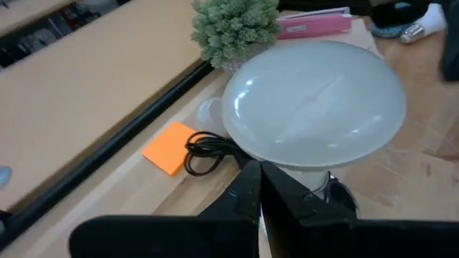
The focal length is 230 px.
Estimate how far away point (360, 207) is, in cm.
23.5
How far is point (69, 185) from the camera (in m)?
0.34
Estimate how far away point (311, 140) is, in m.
0.11
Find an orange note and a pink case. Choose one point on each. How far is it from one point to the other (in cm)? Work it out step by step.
Orange note: pixel (165, 151), depth ≈ 34.4 cm
Pink case: pixel (327, 21), depth ≈ 42.6 cm
Difference across the image ≈ 36.0 cm
Depth difference = 42.6 − 34.4 = 8.2 cm
Distance = √(difference across the image² + depth difference²) = √(36.0² + 8.2²) = 36.9 cm
